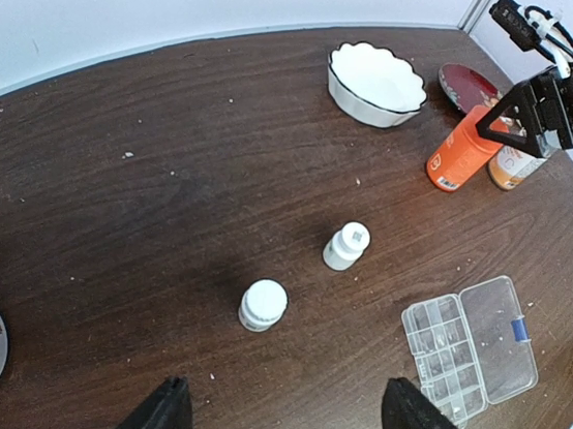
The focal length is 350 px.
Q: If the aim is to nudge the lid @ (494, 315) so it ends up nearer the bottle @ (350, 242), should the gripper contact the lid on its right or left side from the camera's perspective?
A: Right
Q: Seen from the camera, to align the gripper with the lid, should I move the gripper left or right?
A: Right
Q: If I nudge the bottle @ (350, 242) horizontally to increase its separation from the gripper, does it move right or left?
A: Right
